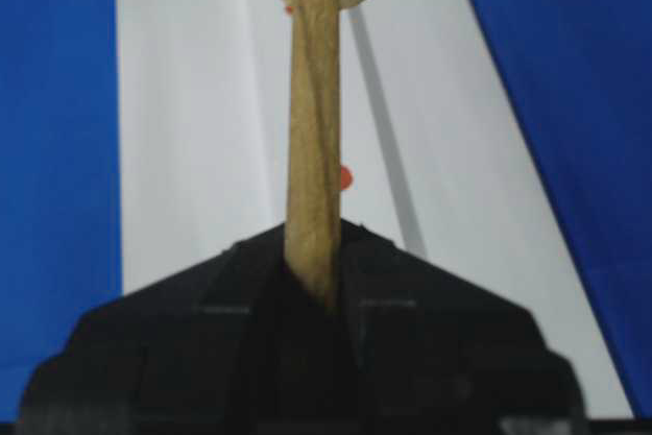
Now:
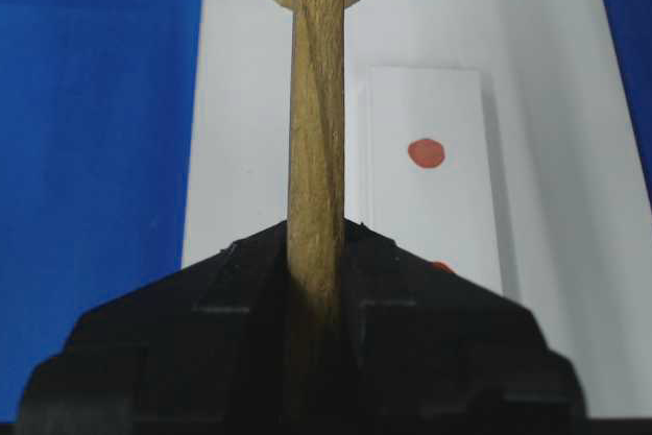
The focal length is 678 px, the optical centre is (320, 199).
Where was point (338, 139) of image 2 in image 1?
moved
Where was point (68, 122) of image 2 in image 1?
[21, 36]
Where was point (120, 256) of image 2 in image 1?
[72, 116]
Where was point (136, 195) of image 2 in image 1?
[80, 76]
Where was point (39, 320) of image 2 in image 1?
[11, 165]
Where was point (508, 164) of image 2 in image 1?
[370, 18]
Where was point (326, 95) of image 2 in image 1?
moved
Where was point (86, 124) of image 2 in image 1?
[35, 35]
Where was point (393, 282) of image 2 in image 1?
on the gripper
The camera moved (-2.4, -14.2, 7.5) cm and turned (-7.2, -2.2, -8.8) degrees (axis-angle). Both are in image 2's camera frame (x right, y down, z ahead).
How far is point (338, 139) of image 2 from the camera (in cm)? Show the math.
Match in image 1: it moved, so can't triangulate
Estimated depth ≈ 12.3 cm
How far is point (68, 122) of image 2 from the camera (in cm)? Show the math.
Match in image 1: (21, 36)
Lens distortion: small
Corrected for the turn = (21, 36) rotated by (7.2, 2.2, 8.8) degrees = (75, -98)
Disparity in y = -98 - 122 = -220 px
Pixels from centre = -98 - 199 = -297 px
Depth = (focal length × move down - pixels from centre × move ahead) / disparity = (678 × (-14.2) - (-297) × 7.5) / (-220) = (-9627.6 - (-2227.5)) / (-220) = -7400.1 / (-220) = 33.6 cm
